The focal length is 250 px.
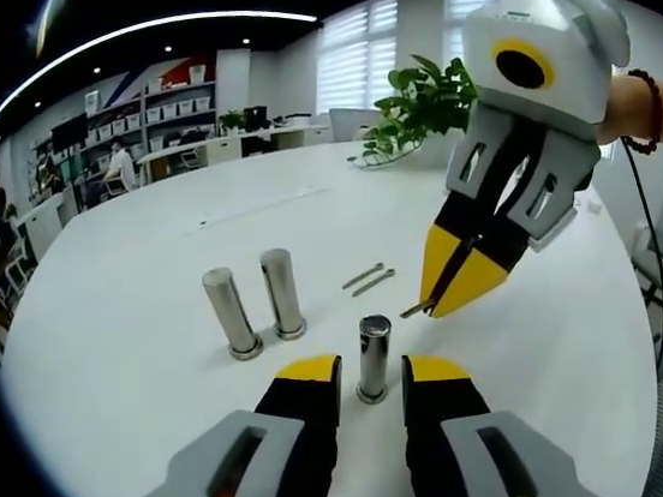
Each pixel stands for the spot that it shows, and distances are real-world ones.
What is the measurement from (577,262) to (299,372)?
0.374 meters

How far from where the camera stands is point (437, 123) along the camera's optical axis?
0.595 meters

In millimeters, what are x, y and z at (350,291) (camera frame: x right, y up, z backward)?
(16, -38, -222)

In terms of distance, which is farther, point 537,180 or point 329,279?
point 329,279

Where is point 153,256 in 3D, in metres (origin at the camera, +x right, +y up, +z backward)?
(-0.249, -0.012, -0.289)

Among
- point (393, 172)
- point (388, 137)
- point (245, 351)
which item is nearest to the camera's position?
point (245, 351)

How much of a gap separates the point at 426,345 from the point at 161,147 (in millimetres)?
5509

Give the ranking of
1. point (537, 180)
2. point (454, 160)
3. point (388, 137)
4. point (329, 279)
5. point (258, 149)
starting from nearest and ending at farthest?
point (537, 180)
point (454, 160)
point (329, 279)
point (388, 137)
point (258, 149)

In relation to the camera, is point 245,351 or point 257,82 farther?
point 257,82

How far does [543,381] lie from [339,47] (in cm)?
475.2

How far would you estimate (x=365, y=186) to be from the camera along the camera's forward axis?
498mm

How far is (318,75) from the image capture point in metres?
3.930

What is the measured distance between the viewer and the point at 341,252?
280 mm

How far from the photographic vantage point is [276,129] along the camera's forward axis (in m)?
3.131

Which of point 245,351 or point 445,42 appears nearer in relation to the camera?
point 245,351

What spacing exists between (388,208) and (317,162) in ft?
1.366

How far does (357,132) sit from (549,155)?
1.699 meters

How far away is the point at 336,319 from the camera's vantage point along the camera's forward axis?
193mm

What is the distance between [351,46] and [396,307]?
14.342ft

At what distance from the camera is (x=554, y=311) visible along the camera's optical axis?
6.52 inches

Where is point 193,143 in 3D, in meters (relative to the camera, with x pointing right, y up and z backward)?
(-1.747, 1.266, -2.630)

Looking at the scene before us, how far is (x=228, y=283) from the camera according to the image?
13.9 centimetres

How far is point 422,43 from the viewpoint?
210.7 centimetres
